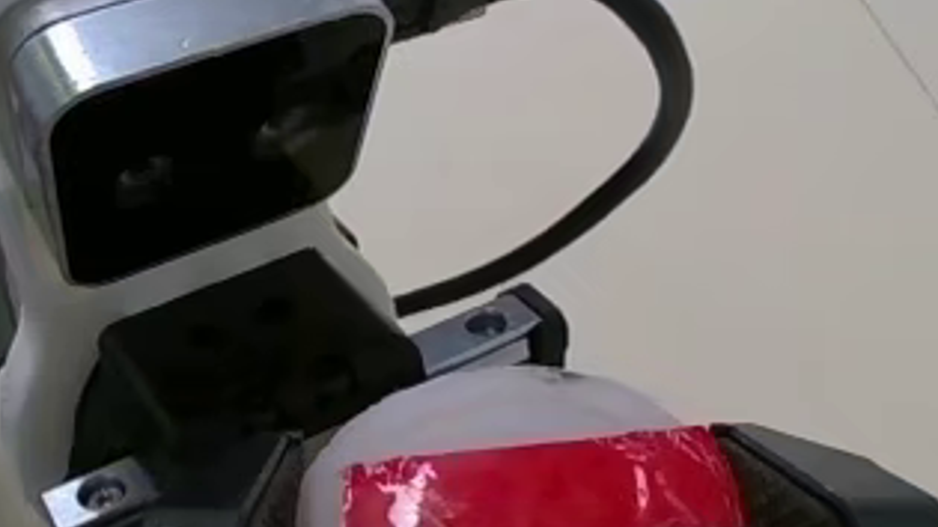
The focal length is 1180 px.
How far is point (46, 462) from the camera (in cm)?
19.4
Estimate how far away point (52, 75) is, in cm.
11.8
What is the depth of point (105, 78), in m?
0.117
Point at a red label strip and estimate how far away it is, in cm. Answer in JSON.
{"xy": [659, 480], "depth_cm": 9.3}
